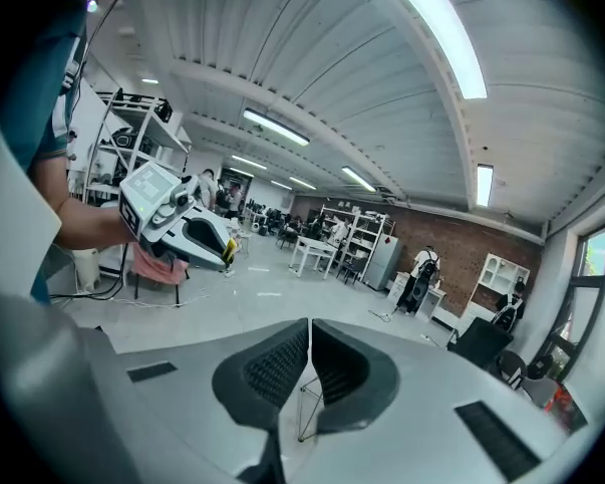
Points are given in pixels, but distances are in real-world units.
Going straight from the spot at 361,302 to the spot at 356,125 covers 3.6 metres.
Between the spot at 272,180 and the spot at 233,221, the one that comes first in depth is the spot at 233,221.
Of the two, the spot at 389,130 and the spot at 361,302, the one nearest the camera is the spot at 389,130.
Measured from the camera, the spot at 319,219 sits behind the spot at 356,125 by 3.7 metres.
